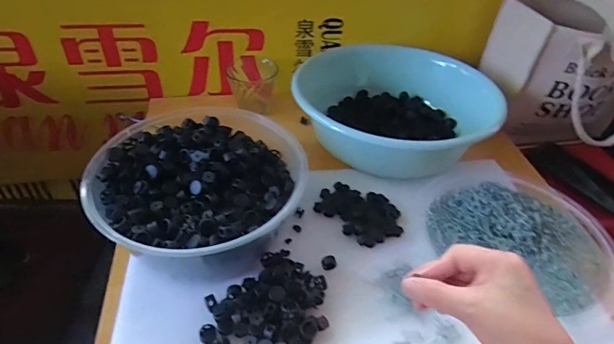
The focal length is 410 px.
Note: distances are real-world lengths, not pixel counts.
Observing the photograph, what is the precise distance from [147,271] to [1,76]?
20.15 inches

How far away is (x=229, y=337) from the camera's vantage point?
425 mm

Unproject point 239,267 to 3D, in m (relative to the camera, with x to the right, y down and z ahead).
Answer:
(-0.079, 0.111, 0.481)

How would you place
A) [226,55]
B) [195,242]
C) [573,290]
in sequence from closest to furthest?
[195,242] < [573,290] < [226,55]

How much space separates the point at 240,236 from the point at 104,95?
50.6cm

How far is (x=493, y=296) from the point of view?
31.2 cm

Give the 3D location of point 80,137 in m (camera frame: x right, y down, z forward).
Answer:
(-0.455, -0.069, 0.826)

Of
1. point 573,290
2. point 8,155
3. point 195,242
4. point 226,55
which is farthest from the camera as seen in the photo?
point 8,155

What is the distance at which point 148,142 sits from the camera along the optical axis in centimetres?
52.2

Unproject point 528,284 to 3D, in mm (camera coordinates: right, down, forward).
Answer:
(170, 87, 317)

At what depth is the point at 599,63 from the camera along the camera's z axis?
2.082 feet

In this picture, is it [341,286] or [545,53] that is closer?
[341,286]

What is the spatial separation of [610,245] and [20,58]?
940 mm

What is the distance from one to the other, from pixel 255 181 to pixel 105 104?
1.468 feet

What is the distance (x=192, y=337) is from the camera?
429 millimetres

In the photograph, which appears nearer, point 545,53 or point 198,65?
point 545,53

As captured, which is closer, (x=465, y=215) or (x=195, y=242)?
(x=195, y=242)

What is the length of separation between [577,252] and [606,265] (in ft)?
0.108

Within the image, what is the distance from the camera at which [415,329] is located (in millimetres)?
443

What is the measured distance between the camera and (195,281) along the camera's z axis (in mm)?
476

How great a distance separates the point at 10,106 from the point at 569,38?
3.148ft

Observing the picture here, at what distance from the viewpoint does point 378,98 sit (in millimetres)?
766

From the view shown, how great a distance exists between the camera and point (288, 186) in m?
0.507
